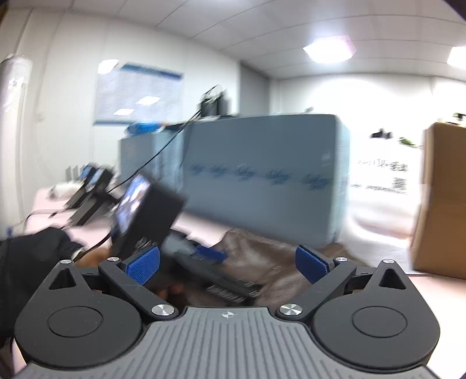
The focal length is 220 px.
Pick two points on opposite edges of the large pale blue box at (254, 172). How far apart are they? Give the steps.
Actual size ≈ 26.1 cm
Opposite edges: (248, 230), (261, 116)
Apparent size = √((261 − 248)² + (230 − 116)²) = 115 px
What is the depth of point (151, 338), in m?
0.04
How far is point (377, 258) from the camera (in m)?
0.34
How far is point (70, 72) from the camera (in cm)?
183.1
